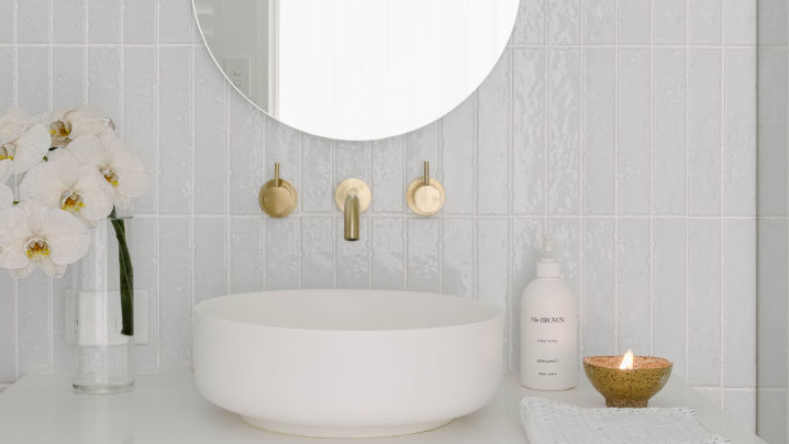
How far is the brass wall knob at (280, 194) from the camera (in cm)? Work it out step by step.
Endpoints: (276, 162), (276, 219)
Real size ≈ 7.8 cm
Size in the image = 219 - 162 = 57 px
Focal length ≈ 1230 px
Distance from the camera = focal length · real size / size in the image = 1230 · 7.8 / 57 = 168.3 cm
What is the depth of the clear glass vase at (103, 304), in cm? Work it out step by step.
Endpoints: (108, 217), (107, 393)
Real size ≈ 22.5 cm
Size in the image = √((108 - 107)² + (393 - 217)²) = 176 px
Distance from the camera = focal length · real size / size in the image = 1230 · 22.5 / 176 = 157.2 cm
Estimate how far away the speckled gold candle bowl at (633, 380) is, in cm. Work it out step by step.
Endpoints: (583, 369), (672, 369)
Real size ≈ 10.3 cm
Size in the image = 672 - 583 = 89 px
Distance from the camera = focal length · real size / size in the image = 1230 · 10.3 / 89 = 142.3 cm
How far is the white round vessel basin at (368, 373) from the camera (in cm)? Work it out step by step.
Endpoints: (193, 364), (502, 364)
Real size ≈ 32.7 cm
Size in the image = 502 - 193 = 309 px
Distance from the camera = focal length · real size / size in the image = 1230 · 32.7 / 309 = 130.2 cm
